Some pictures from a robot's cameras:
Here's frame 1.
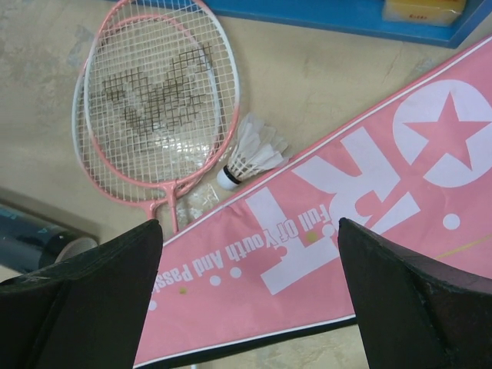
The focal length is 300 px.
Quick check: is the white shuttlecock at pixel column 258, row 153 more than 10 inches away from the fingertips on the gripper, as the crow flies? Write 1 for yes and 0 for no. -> 0
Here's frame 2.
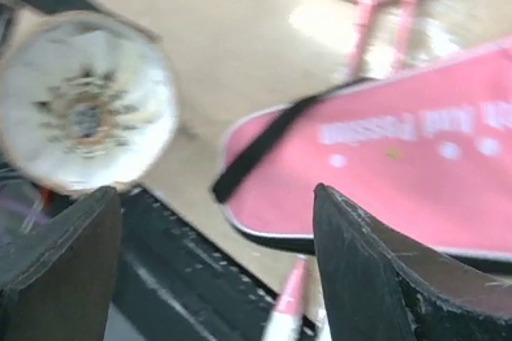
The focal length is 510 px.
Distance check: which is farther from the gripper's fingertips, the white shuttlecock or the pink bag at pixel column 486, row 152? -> the pink bag
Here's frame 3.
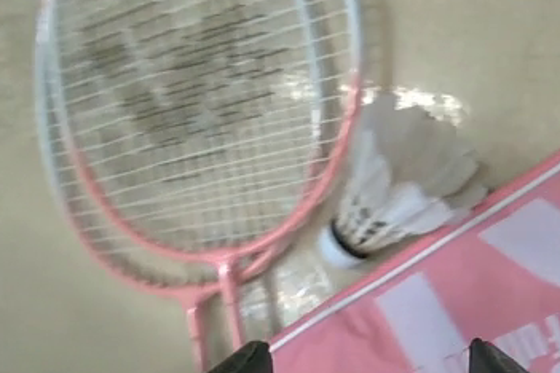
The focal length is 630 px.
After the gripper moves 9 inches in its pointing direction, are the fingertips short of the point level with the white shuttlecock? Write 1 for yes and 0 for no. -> 0
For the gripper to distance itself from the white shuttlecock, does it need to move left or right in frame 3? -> left
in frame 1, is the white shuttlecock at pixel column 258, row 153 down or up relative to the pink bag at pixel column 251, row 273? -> up
